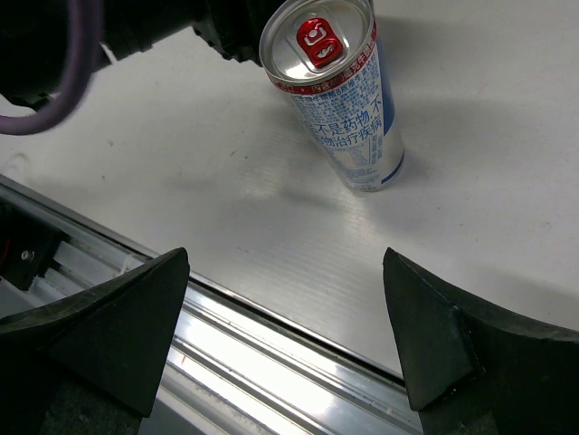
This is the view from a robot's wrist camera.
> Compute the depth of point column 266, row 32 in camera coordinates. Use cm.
16.1
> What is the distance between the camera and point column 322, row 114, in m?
0.167
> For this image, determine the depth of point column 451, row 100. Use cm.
25.8
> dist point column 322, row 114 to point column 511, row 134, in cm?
14.8
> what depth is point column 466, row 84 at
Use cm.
25.7
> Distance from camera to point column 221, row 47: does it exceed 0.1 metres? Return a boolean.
true
